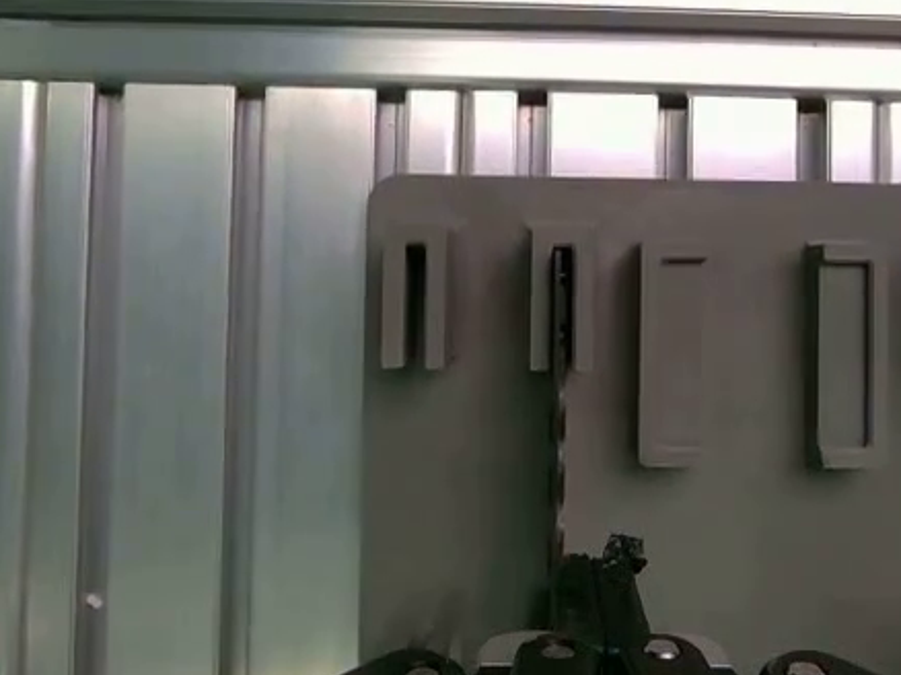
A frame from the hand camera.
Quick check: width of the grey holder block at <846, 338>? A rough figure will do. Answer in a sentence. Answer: It measures about 0.02 m.
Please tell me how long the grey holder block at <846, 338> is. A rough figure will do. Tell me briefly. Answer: 0.06 m.
